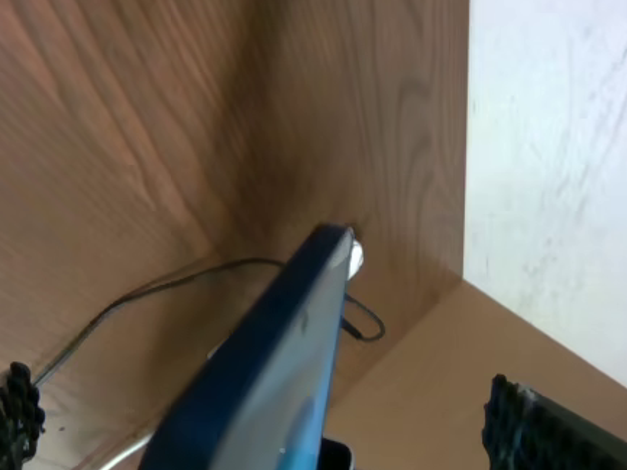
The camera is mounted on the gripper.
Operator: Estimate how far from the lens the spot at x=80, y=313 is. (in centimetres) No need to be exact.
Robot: 35
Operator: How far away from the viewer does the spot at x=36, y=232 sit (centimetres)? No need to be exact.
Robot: 29
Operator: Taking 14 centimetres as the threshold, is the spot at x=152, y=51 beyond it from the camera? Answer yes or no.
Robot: Yes.
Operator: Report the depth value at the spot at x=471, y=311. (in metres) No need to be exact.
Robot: 0.90
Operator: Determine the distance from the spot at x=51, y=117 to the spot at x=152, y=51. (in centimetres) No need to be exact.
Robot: 7
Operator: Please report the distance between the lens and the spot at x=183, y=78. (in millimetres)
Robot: 300
